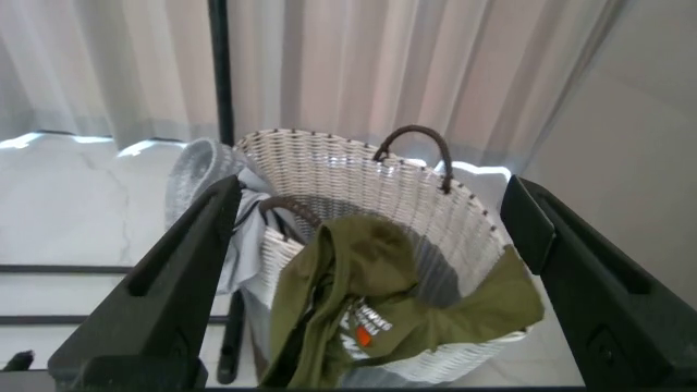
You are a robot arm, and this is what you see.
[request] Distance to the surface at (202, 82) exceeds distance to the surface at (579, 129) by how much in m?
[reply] 0.18 m
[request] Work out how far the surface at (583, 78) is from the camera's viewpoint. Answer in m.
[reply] 1.09 m
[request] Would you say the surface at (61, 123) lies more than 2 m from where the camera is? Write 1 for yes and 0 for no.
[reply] 0
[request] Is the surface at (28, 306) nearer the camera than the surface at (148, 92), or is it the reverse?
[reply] The surface at (28, 306)
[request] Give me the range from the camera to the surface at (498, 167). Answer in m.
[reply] 1.48 m
